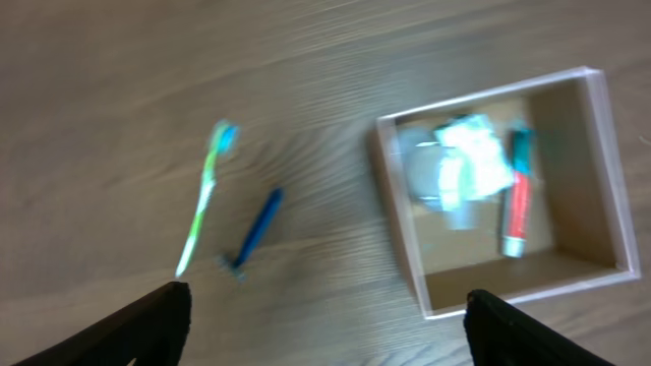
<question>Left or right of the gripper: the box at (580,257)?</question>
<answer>For the box at (580,257), it's right.</answer>
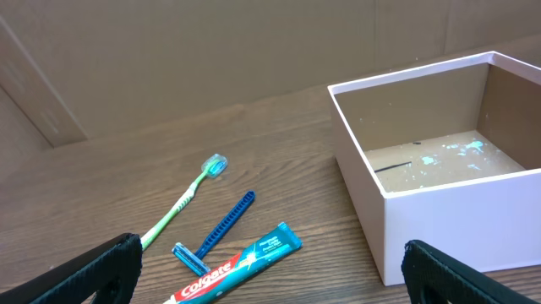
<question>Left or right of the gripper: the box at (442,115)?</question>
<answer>For the box at (442,115), it's right.</answer>
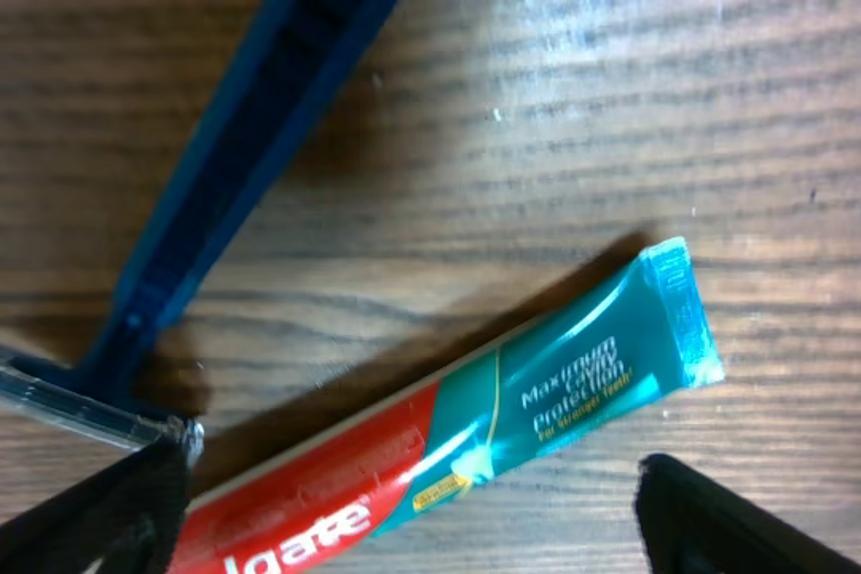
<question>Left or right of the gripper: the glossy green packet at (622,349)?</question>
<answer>For the glossy green packet at (622,349), it's right.</answer>
